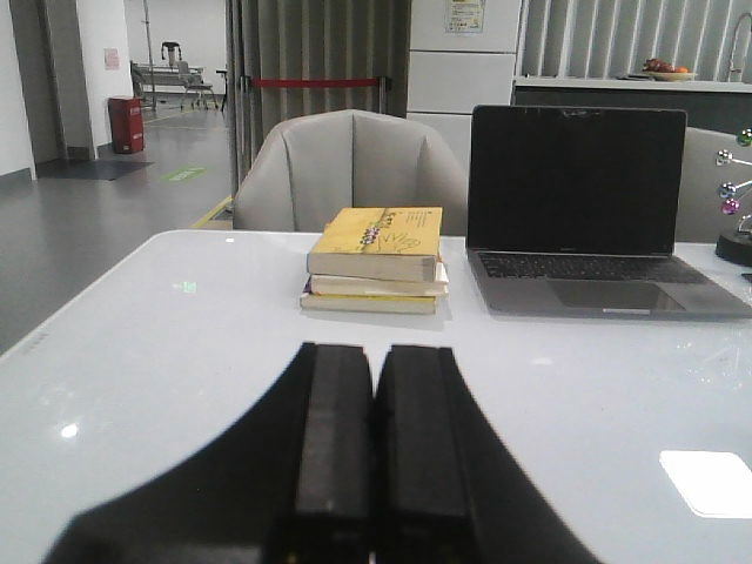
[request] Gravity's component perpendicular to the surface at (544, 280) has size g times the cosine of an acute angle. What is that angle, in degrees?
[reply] 1
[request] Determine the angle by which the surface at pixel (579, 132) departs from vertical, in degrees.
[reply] 8
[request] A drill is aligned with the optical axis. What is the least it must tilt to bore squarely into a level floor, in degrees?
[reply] 68
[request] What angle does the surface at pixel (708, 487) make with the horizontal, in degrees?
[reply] 0
